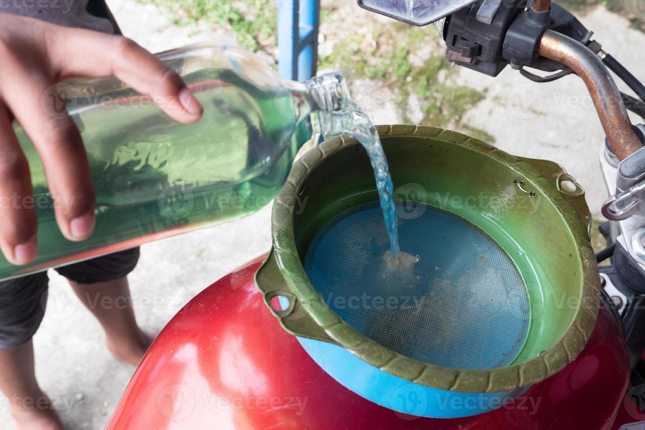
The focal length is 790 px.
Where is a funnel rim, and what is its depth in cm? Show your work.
Location: (395, 362)
Edges: (266, 262), (596, 300)
Apparent span = sqrt((596 - 266)^2 + (300 - 262)^2) = 332 px
Actual span ≈ 17.1 cm
Distance from the camera = focal length * actual span / apparent span = 790 * 17.1 / 332 = 40.7 cm
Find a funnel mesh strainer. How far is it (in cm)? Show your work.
Location: (422, 287)
Edges: (312, 240), (527, 329)
Apparent span = sqrt((527 - 312)^2 + (329 - 240)^2) = 233 px
Actual span ≈ 14.4 cm
Distance from the camera = focal length * actual span / apparent span = 790 * 14.4 / 233 = 48.8 cm
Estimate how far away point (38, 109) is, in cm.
39.5
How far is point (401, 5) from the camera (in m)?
0.459
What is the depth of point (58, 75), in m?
0.425
